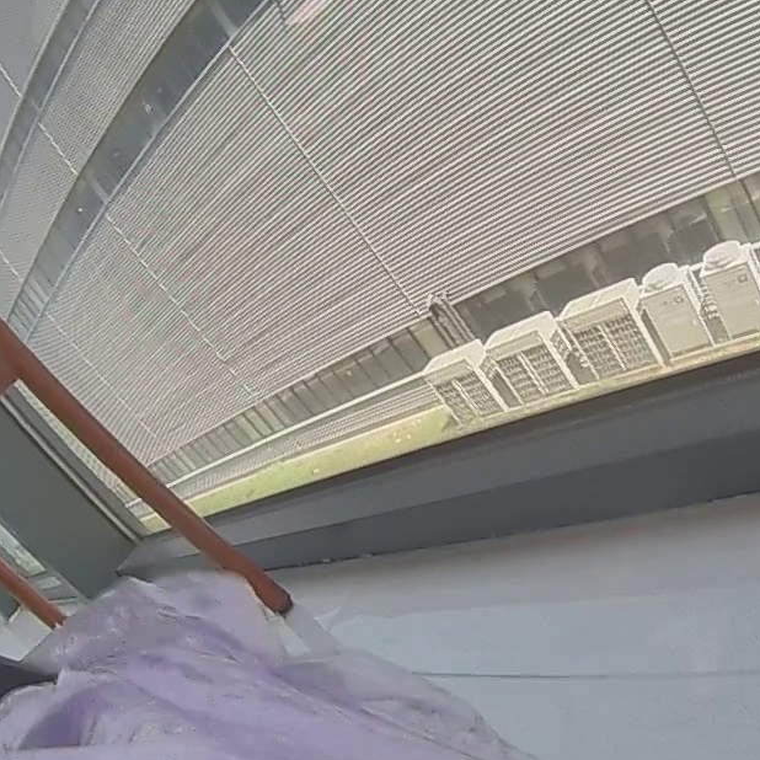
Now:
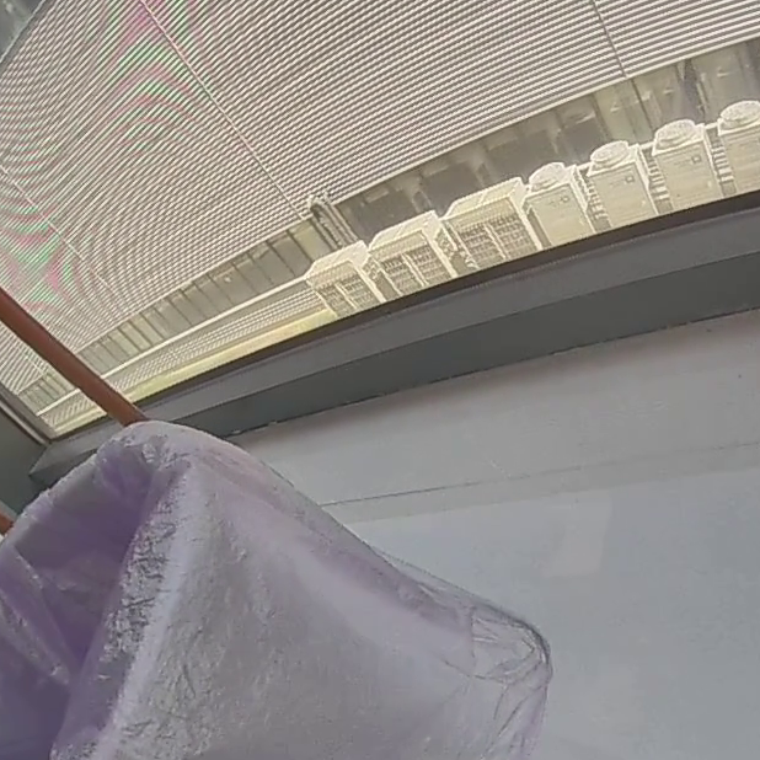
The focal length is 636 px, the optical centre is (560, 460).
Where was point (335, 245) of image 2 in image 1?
[452, 343]
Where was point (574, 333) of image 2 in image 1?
[746, 475]
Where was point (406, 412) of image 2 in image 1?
[528, 559]
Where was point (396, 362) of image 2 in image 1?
[518, 497]
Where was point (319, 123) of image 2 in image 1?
[431, 209]
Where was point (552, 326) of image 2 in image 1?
[718, 465]
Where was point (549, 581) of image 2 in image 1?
out of view
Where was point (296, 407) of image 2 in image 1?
[400, 537]
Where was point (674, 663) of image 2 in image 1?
out of view
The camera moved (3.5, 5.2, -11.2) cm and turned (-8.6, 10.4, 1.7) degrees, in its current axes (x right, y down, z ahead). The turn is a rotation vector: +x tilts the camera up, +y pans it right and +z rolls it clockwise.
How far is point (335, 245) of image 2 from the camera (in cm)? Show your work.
Same point in image 1: (452, 343)
Lens distortion: too large to triangulate
Depth ≈ 62.3 cm
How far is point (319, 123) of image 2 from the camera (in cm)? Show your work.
Same point in image 1: (431, 209)
Lens distortion: too large to triangulate
Depth ≈ 51.6 cm
